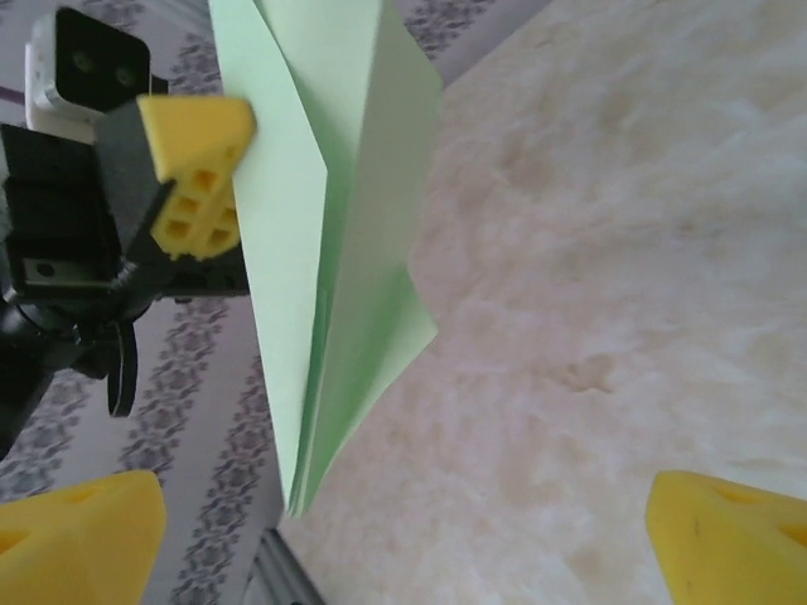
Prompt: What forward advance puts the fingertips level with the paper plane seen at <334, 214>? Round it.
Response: Around 8 cm.

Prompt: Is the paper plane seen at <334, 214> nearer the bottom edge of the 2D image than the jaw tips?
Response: No.

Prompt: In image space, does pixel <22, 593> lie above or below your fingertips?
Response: Below.

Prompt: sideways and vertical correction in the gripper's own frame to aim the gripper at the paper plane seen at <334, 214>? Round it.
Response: Left by 2 cm and up by 3 cm.

